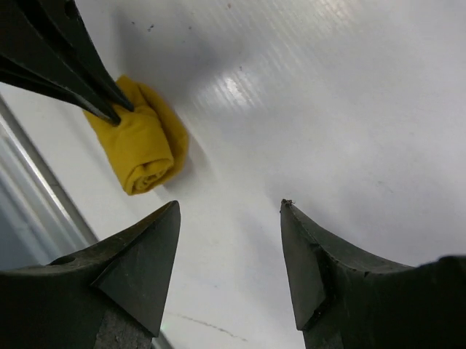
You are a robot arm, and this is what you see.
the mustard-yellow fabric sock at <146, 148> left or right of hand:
left
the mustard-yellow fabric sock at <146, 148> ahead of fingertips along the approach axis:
5.3 centimeters
